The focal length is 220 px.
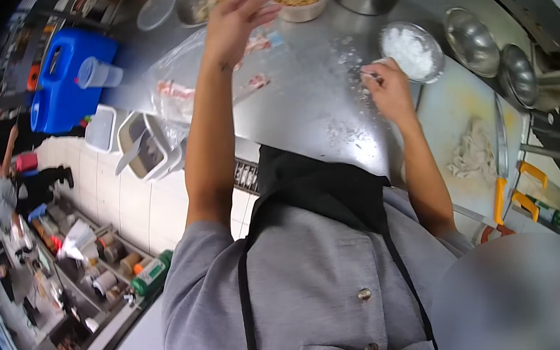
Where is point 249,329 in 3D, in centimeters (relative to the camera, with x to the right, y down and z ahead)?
(-3.0, 13.4, 15.8)

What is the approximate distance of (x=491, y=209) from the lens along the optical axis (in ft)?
1.31

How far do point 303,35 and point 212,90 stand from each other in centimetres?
28.5

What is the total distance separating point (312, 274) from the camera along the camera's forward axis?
0.19 metres

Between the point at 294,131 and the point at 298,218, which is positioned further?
the point at 294,131

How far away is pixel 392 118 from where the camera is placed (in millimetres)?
326

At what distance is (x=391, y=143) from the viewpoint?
0.44 metres

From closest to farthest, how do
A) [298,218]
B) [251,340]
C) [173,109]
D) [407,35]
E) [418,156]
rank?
1. [251,340]
2. [298,218]
3. [418,156]
4. [407,35]
5. [173,109]

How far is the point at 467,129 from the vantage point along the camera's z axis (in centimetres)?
37.6

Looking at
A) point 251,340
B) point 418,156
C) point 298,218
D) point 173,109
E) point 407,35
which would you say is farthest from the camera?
point 173,109

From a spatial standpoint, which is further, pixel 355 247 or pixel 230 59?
pixel 230 59

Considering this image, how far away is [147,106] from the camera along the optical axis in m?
0.50

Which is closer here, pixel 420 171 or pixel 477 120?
pixel 420 171

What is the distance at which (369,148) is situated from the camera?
1.470 feet

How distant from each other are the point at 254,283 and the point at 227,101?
0.25 meters

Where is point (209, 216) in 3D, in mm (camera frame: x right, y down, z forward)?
(-106, 59, 311)

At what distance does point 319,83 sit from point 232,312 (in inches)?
17.34

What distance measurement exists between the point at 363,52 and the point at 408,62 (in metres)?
0.11

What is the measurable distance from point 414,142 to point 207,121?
0.33 metres

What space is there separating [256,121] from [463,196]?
543 mm

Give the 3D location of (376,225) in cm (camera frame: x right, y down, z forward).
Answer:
(11.0, 5.6, 22.8)

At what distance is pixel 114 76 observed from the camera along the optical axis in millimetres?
499

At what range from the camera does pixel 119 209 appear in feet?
5.30
